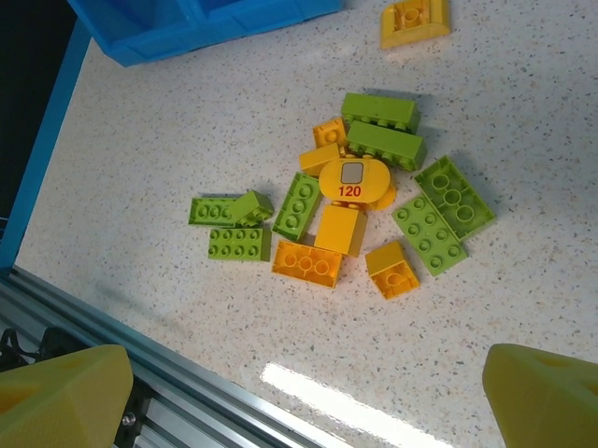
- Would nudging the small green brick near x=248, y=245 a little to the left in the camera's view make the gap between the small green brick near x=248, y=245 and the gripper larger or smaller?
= larger
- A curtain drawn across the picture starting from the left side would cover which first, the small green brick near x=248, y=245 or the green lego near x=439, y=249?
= the small green brick
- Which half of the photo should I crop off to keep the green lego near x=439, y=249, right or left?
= left
